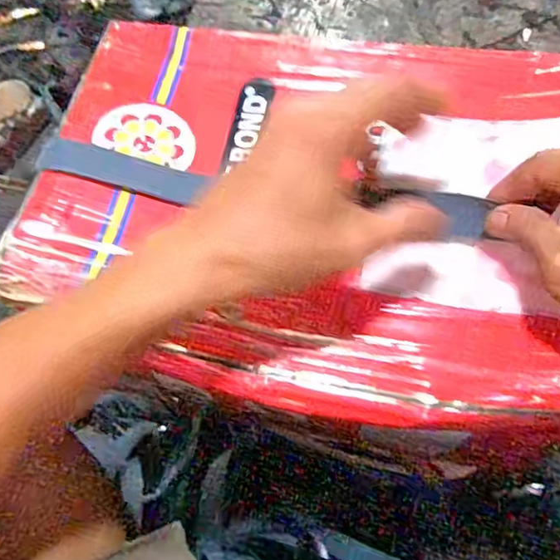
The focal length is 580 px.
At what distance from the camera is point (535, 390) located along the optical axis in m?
0.304

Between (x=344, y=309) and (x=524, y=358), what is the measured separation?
9.9 cm

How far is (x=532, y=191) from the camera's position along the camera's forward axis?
0.291 meters

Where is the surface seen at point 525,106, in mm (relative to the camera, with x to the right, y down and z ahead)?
(156, -111, 370)

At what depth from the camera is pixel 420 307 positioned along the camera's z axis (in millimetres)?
339

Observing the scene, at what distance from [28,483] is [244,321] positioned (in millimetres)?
169

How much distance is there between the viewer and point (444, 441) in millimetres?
621

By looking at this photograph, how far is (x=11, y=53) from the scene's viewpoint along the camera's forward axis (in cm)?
106.6

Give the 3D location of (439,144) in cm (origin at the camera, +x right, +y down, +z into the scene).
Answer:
(10.3, -8.8, 37.5)

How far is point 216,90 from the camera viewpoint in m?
0.397

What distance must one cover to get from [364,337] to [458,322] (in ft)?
0.173

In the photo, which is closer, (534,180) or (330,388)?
(534,180)

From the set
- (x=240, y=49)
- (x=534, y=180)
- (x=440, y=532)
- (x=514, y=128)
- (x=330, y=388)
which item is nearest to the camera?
(x=534, y=180)

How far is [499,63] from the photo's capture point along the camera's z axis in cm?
39.0

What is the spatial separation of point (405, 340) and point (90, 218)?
202 millimetres

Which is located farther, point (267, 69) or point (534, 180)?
point (267, 69)

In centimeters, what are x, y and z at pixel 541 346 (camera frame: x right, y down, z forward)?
(13.6, 3.4, 31.0)

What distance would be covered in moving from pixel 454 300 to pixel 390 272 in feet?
0.129

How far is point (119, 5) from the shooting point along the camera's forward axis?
1.149 metres

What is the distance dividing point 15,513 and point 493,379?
289 millimetres

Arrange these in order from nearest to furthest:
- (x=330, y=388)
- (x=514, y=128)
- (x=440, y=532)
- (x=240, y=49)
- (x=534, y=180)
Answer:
(x=534, y=180), (x=330, y=388), (x=514, y=128), (x=240, y=49), (x=440, y=532)

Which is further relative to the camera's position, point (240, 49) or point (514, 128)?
point (240, 49)

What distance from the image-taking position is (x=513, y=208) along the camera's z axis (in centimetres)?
30.7
